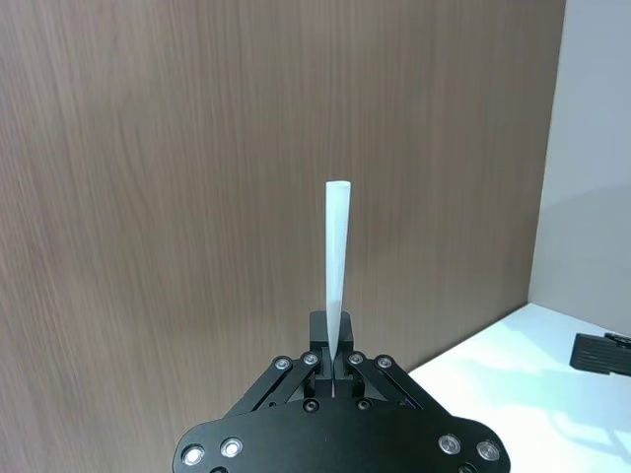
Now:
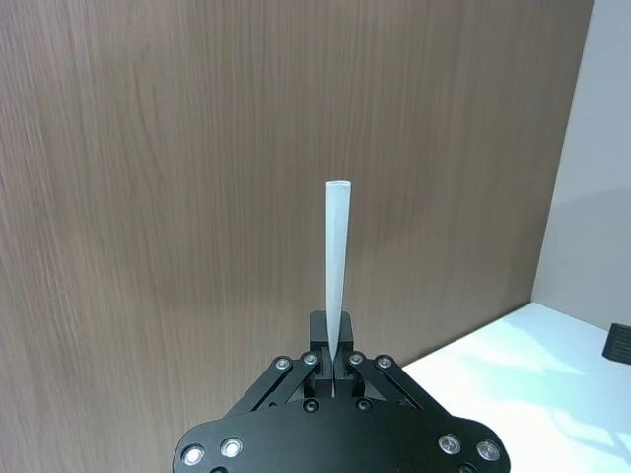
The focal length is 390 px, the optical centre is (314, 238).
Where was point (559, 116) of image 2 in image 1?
[541, 120]
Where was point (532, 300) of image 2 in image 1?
[529, 301]
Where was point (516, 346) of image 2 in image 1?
[514, 348]
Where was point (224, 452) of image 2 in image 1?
on the gripper
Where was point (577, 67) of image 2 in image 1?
[555, 72]
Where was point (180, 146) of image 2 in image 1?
[167, 181]
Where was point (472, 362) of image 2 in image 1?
[471, 367]
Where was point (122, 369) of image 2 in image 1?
[123, 397]
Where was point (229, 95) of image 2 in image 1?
[211, 129]
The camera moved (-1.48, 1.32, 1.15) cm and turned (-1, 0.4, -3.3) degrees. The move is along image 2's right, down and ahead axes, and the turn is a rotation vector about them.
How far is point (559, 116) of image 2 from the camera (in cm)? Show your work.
Same point in image 1: (541, 120)
Lens distortion: small
With the camera's turn undone = (541, 120) rotated by (1, -0.4, 3.3) degrees = (545, 126)
Shift in x = 545 − 559 = -14 px
Pixels from centre = 545 − 314 = 231 px
Depth = (focal length × move right − pixels from centre × move ahead) ÷ shift = (390 × (-1.48) − 231 × 1.15) ÷ (-14) = (-577.2 − 265.65) ÷ (-14) = -842.85 ÷ (-14) = 60.2 cm
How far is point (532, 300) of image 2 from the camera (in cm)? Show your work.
Same point in image 1: (529, 301)
Lens distortion: small
With the camera's turn undone = (529, 301) rotated by (1, -0.4, 3.3) degrees = (521, 306)
Shift in x = 521 − 532 = -11 px
Pixels from centre = 521 − 314 = 207 px
Depth = (focal length × move right − pixels from centre × move ahead) ÷ shift = (390 × (-1.48) − 207 × 1.15) ÷ (-11) = (-577.2 − 238.05) ÷ (-11) = -815.25 ÷ (-11) = 74.1 cm
